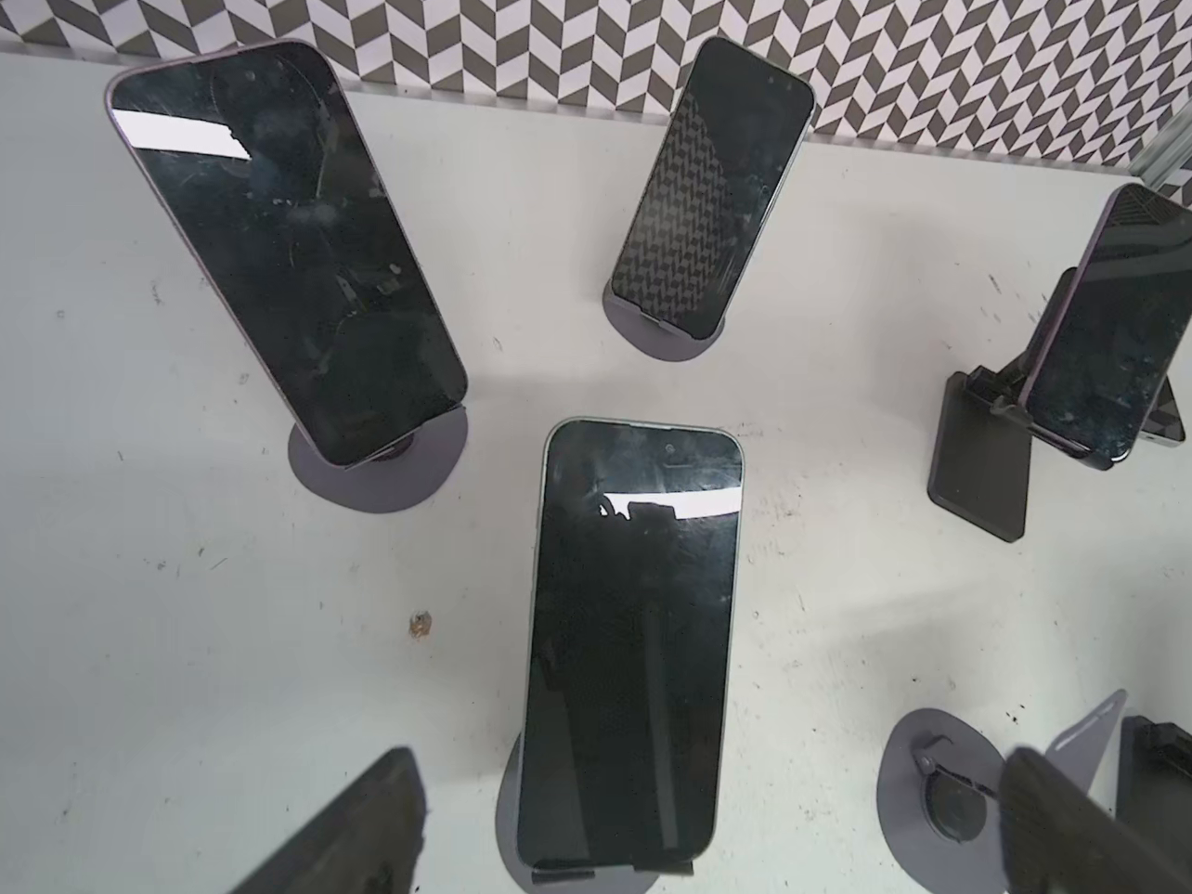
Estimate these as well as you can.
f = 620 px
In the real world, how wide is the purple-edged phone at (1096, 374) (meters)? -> The purple-edged phone at (1096, 374): about 0.069 meters.
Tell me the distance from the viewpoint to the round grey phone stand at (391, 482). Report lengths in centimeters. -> Around 33.4 centimeters.
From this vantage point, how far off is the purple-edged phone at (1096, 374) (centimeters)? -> Depth: 37.5 centimeters.
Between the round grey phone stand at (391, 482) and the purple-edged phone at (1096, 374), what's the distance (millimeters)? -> I get 410 millimeters.
